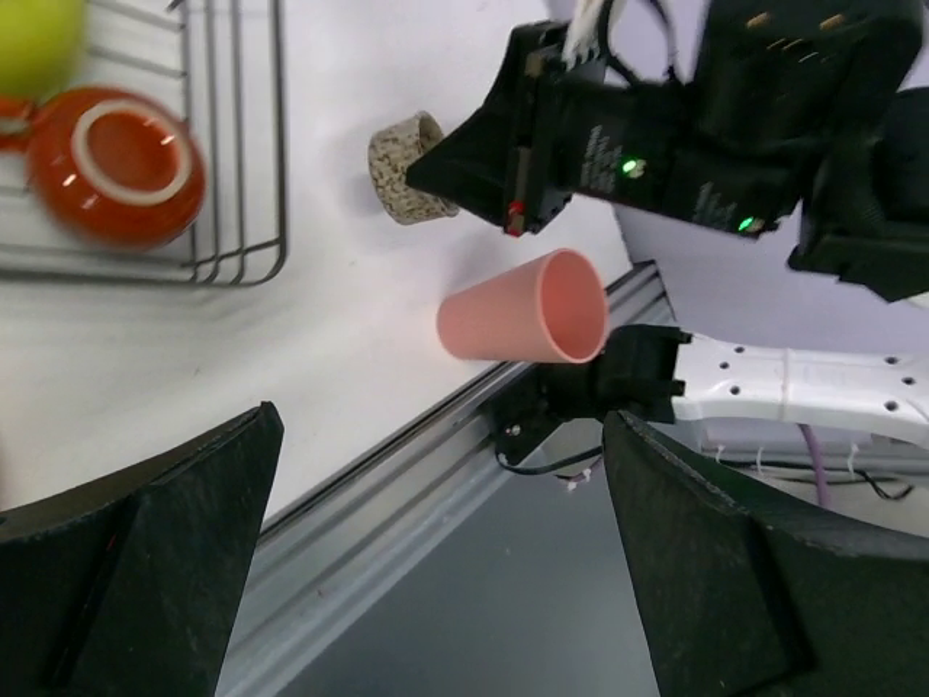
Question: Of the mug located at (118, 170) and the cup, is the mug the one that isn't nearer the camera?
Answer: no

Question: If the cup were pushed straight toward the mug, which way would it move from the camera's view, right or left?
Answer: left

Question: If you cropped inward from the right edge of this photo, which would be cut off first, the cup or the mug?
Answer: the cup

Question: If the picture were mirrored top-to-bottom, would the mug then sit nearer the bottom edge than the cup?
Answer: yes

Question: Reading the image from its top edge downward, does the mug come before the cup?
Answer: yes

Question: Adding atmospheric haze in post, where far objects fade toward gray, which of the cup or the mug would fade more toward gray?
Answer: the cup

